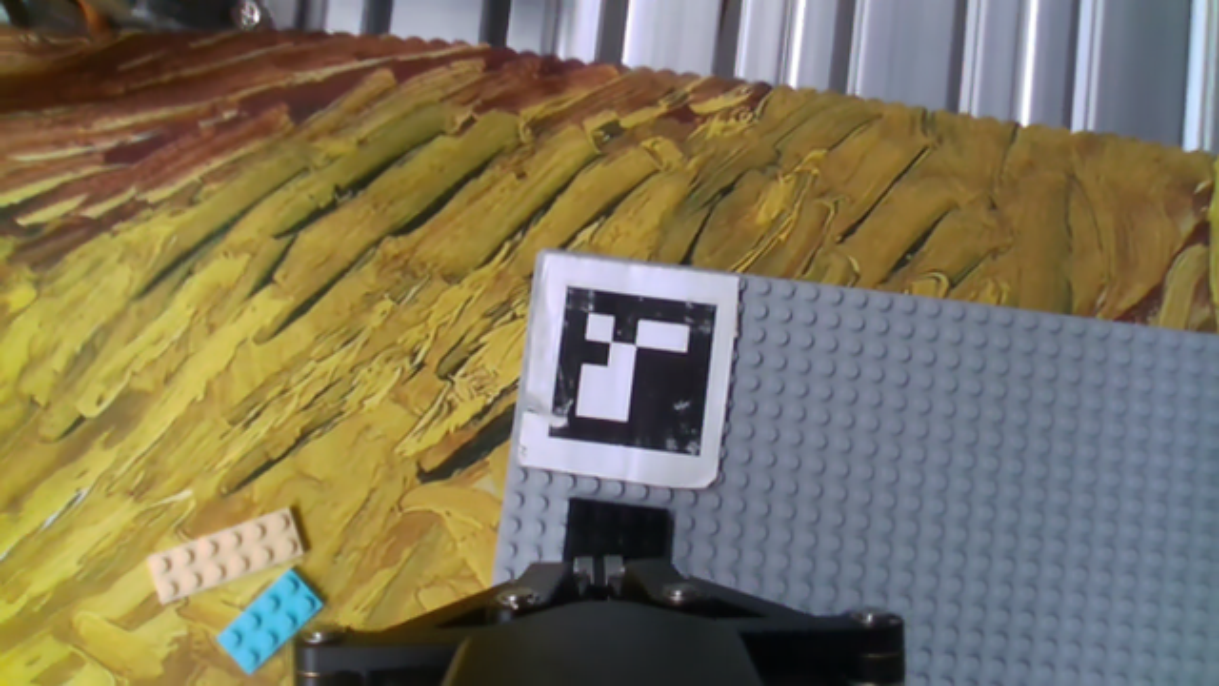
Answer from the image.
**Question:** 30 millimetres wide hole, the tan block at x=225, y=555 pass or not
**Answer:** Yes.

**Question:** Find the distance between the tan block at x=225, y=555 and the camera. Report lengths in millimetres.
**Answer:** 277 millimetres.

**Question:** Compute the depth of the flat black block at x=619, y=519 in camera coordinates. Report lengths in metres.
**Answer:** 0.277 metres.

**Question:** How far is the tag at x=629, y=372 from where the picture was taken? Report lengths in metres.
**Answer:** 0.281 metres.

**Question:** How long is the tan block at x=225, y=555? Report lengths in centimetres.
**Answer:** 4.7 centimetres.

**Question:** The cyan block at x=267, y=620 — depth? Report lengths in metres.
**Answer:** 0.275 metres.

